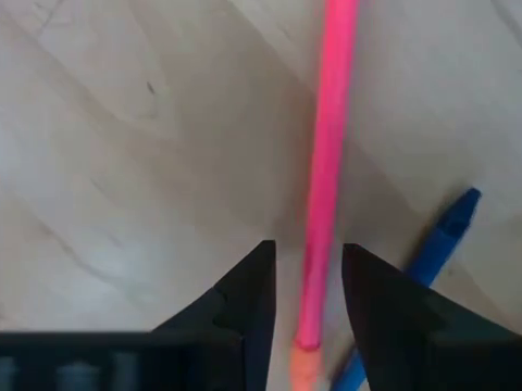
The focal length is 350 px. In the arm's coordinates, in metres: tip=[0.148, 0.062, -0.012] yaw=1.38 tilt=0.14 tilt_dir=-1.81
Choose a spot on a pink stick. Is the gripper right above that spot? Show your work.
Pink stick: at (322, 163)
Going straight down, the gripper lands at: (315, 252)
Error right in the picture ≈ 0.001 m
Error up in the picture ≈ 0.029 m
Picture right, in the arm's axes = (cos(yaw), sin(yaw)) = (cos(1.38), sin(1.38)) = (0.190, 0.982)
Picture up, in the arm's axes = (-sin(yaw), cos(yaw)) = (-0.982, 0.190)
Move = error right × picture right + error up × picture up = 0.001 × (0.190, 0.982) + 0.029 × (-0.982, 0.190) = (-0.028, 0.006) m
Goal = tip + move = (0.148, 0.062) + (-0.028, 0.006) = (0.120, 0.068) m
Length of the move = √((-0.028)² + 0.006²) = 0.029 m
Lined up (within 0.02 m)? 0.029 ≥ 0.02, so no
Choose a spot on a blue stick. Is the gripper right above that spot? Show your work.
Blue stick: at (445, 235)
Going straight down, the gripper lands at: (315, 252)
Error right in the picture ≈ 0.037 m
Error up in the picture ≈ 0.008 m
Picture right, in the arm's axes = (cos(yaw), sin(yaw)) = (cos(1.38), sin(1.38)) = (0.190, 0.982)
Picture up, in the arm's axes = (-sin(yaw), cos(yaw)) = (-0.982, 0.190)
Move = error right × picture right + error up × picture up = 0.037 × (0.190, 0.982) + 0.008 × (-0.982, 0.190) = (-0.001, 0.038) m
Goal = tip + move = (0.148, 0.062) + (-0.001, 0.038) = (0.147, 0.100) m
Length of the move = √((-0.001)² + 0.038²) = 0.038 m
Lined up (within 0.02 m)? 0.038 ≥ 0.02, so no
